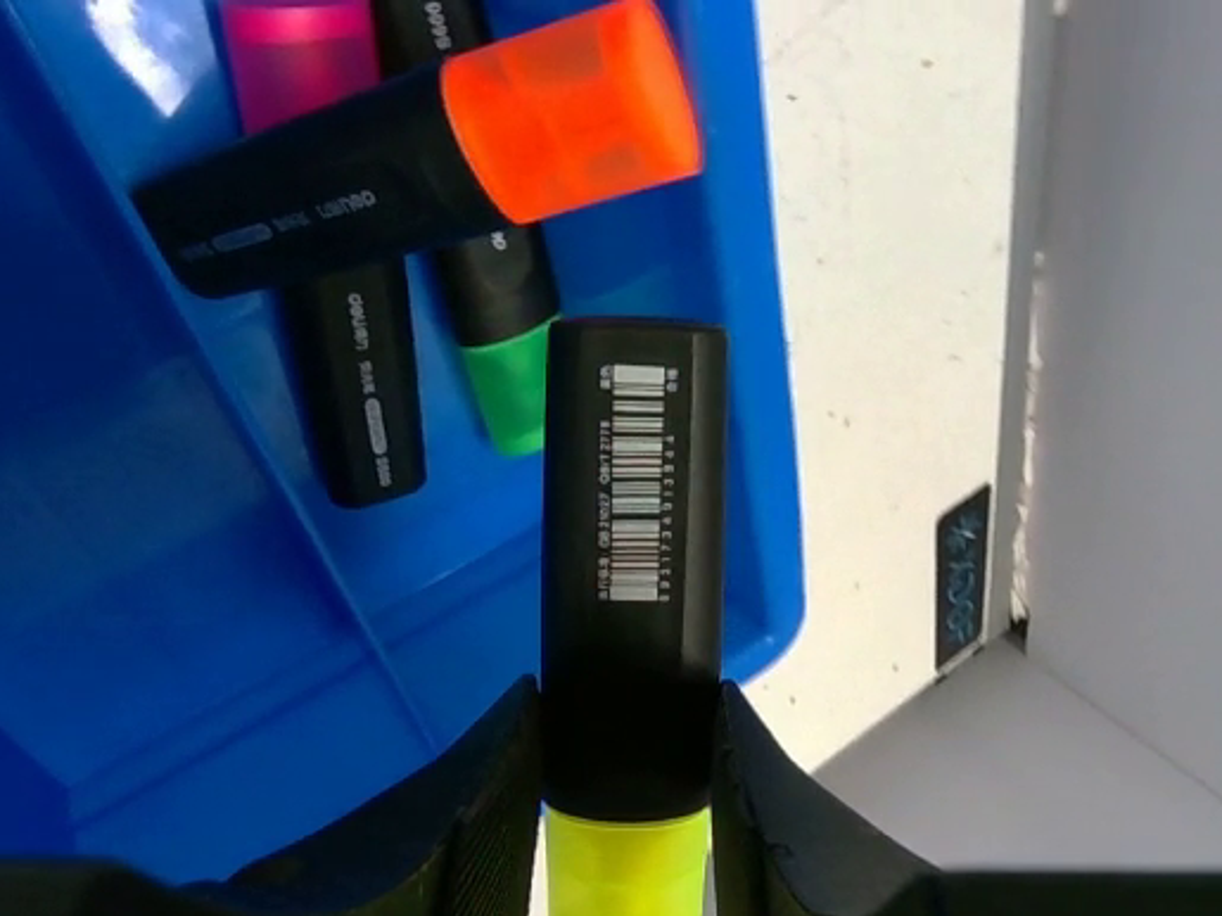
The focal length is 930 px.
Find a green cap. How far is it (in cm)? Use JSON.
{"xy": [508, 373], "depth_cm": 22.1}
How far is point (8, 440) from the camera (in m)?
0.184
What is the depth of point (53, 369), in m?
0.181
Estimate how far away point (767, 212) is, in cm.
15.9
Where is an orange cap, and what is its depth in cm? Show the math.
Position in the image: (573, 117)
Opposite edges: (464, 150), (683, 77)
Span in the image = sqrt((683 - 464)^2 + (150 - 77)^2) = 231 px
Real span ≈ 3.4 cm
Depth = focal length * real span / span in the image = 930 * 3.4 / 231 = 13.7 cm
